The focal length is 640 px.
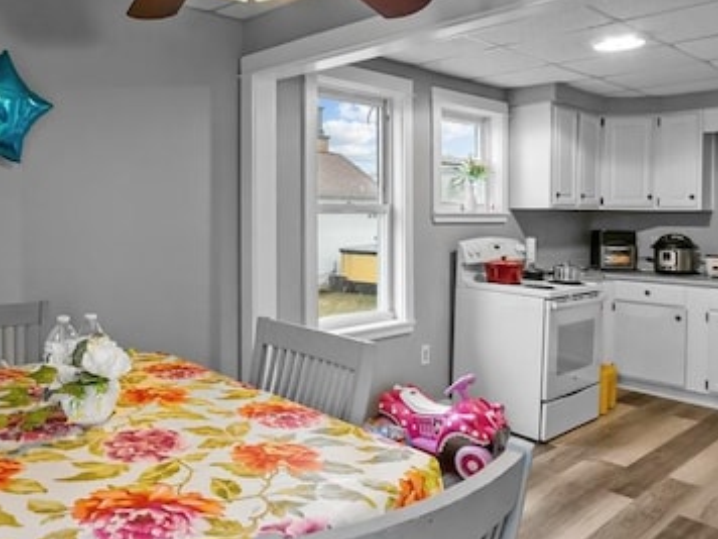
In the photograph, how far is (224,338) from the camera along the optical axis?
3.14 m

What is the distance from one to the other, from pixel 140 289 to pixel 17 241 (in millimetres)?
583

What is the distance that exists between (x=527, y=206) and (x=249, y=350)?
8.21 feet

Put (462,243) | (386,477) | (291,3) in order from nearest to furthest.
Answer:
1. (386,477)
2. (291,3)
3. (462,243)

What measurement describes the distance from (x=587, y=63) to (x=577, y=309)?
1476 mm

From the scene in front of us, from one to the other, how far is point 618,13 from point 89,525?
9.70 feet

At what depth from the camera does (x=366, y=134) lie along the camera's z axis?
390 centimetres

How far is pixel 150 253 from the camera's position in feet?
9.23

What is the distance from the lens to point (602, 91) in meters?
4.94

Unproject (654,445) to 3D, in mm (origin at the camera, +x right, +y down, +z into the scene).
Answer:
(1663, 993, 4014)

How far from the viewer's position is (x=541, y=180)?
15.3 feet

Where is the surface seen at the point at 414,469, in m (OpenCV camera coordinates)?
(0.10, 0.39, 1.32)

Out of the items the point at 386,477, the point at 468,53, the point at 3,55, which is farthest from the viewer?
the point at 468,53

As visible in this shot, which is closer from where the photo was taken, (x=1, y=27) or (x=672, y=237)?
(x=1, y=27)

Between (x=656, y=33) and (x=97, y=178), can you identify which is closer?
(x=97, y=178)

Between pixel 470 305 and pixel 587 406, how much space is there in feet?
3.11

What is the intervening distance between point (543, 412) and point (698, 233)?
2390 mm

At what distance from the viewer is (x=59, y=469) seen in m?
1.22

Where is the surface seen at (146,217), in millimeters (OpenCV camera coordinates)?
(-965, -238, 2789)

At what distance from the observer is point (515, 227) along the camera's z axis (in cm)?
492

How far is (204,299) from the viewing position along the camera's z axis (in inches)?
120

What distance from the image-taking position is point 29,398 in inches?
64.6

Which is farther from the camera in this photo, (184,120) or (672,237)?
(672,237)
